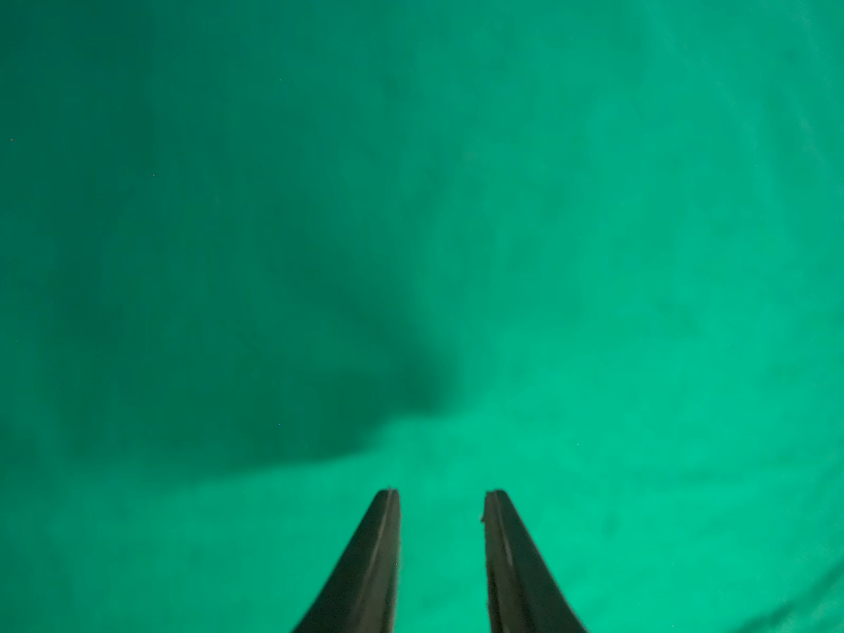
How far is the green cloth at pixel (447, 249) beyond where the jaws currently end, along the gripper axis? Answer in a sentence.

Along the tool axis, the green cloth at pixel (447, 249) sits beyond the tool tip by 1.5 inches.

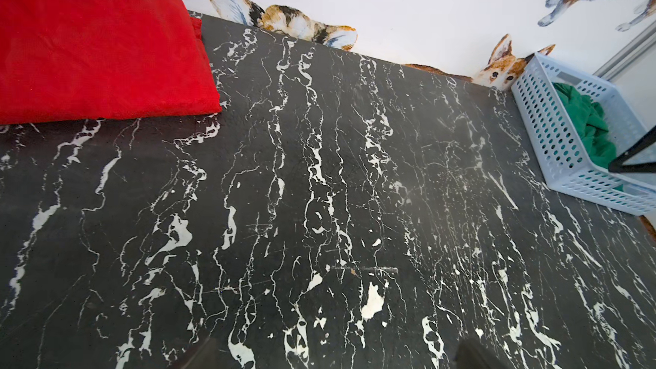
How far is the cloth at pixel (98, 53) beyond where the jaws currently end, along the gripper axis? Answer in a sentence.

Along the tool axis, the cloth at pixel (98, 53) sits beyond the tool tip by 11.1 inches.

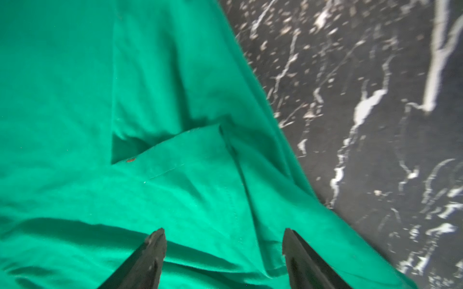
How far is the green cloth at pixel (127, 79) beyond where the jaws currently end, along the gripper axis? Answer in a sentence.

Along the tool axis, the green cloth at pixel (127, 79) sits beyond the tool tip by 2.6 inches.

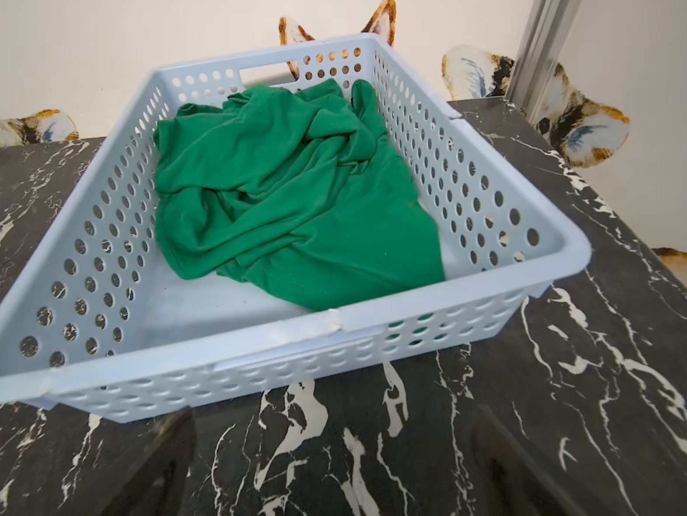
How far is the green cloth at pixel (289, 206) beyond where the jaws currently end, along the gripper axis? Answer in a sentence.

Along the tool axis, the green cloth at pixel (289, 206) sits beyond the tool tip by 7.0 inches.

